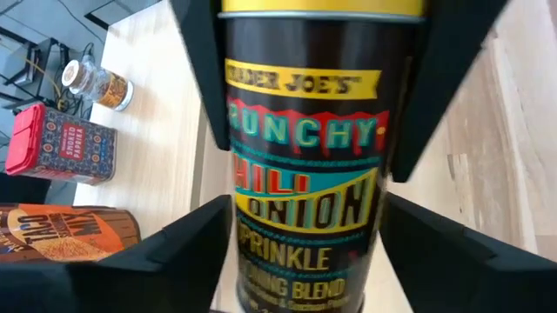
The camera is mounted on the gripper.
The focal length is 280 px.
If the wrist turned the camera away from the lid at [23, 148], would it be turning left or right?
right

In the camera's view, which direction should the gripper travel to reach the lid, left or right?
left

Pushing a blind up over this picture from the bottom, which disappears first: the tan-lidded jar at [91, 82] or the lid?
the lid

